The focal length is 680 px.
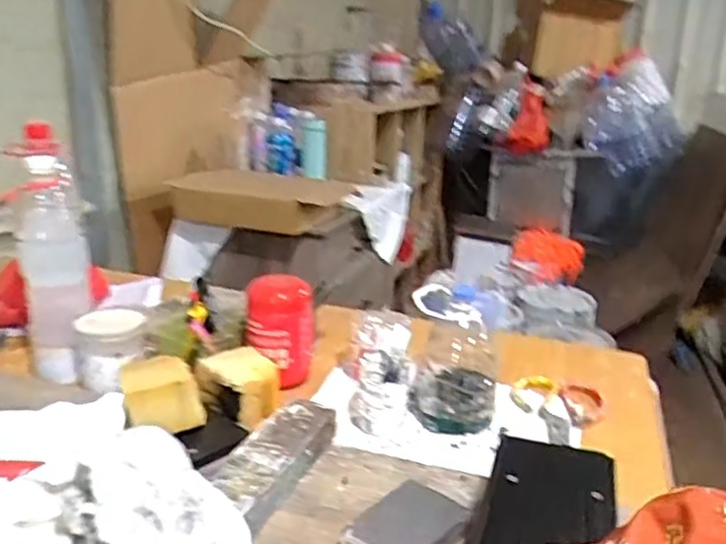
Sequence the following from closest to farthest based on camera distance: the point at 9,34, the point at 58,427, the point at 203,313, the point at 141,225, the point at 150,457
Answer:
the point at 150,457 < the point at 58,427 < the point at 203,313 < the point at 9,34 < the point at 141,225

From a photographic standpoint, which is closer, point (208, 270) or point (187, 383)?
point (187, 383)

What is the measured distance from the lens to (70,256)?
901 mm

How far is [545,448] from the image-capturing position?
648 millimetres

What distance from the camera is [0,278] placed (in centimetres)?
131.6

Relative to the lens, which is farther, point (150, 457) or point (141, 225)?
point (141, 225)

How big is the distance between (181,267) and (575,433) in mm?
1329

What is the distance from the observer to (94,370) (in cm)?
85.0

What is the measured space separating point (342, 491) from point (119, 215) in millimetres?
1338

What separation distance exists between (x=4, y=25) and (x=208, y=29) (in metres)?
0.892

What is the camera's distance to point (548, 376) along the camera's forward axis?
94.2cm

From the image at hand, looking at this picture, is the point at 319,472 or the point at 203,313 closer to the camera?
the point at 319,472

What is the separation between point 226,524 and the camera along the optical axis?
540 millimetres

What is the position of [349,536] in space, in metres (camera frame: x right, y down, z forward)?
(-0.011, 0.225, 0.578)

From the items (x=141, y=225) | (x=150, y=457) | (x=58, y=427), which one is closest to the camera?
(x=150, y=457)

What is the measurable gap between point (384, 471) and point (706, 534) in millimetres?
497

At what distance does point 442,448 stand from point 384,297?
64.72 inches

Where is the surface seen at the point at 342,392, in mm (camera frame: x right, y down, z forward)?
(-27, 163, 915)

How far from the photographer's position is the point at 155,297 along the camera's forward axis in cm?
121.7

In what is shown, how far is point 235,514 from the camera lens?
559mm

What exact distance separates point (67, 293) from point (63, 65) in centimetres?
98.5

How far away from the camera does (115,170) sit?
5.896ft

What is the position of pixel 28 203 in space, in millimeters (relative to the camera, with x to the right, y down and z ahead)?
(-435, -89, 889)
